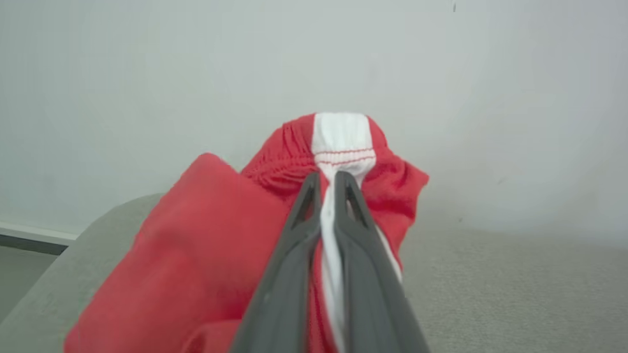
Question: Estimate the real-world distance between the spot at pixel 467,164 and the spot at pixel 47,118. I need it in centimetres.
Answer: approximately 63 centimetres

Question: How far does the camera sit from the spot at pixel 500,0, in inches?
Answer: approximately 14 inches

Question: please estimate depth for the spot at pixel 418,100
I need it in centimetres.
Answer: approximately 42 centimetres

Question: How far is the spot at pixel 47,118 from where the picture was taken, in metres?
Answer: approximately 0.45 metres

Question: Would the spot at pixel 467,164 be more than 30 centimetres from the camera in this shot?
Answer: yes

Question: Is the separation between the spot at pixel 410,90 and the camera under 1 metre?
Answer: yes

